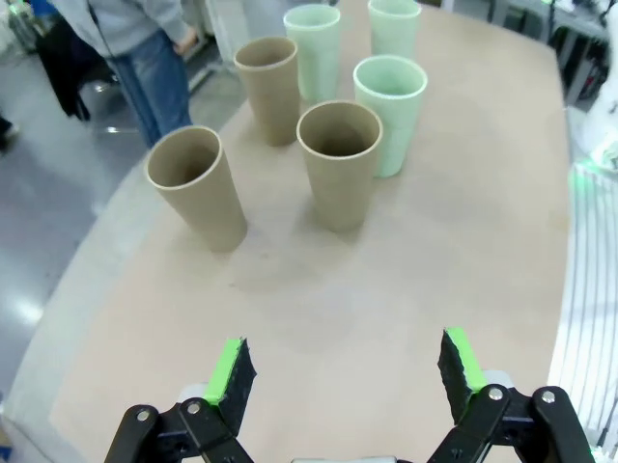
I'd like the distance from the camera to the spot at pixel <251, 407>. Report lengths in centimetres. 36.9
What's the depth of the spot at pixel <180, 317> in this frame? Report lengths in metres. 0.428
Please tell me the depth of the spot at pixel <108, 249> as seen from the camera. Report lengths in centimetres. 159.9
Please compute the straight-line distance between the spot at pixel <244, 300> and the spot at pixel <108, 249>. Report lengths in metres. 1.509
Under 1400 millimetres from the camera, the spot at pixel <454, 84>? Yes.
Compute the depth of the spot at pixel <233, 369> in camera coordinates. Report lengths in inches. 4.4
